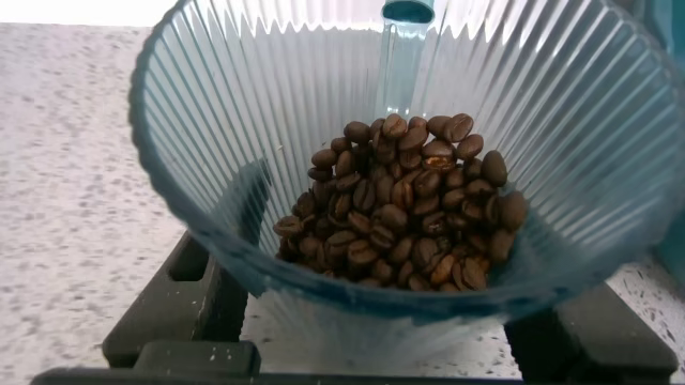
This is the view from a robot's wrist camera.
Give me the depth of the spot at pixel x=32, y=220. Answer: Estimated at 7.4 in.
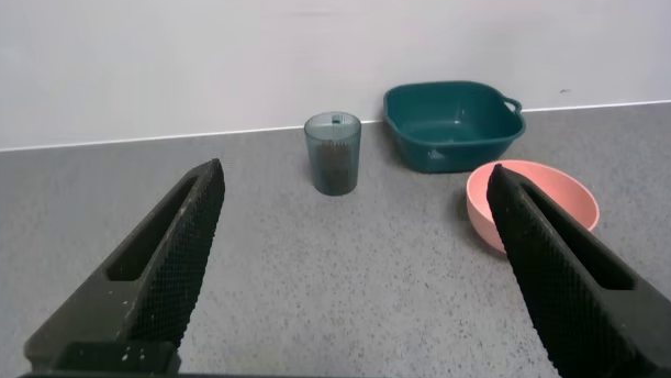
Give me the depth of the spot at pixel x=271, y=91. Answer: Estimated at 27.2 in.
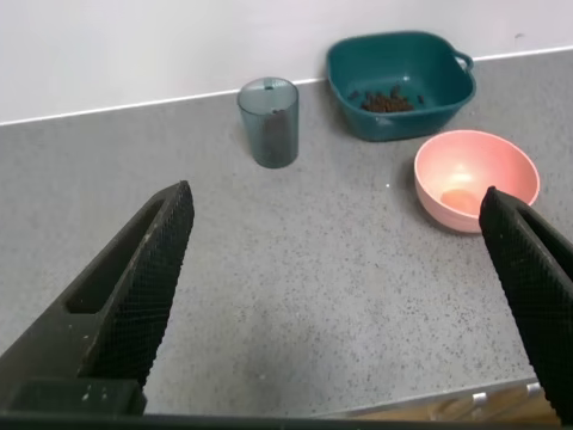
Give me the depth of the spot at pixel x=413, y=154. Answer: Estimated at 23.1 in.
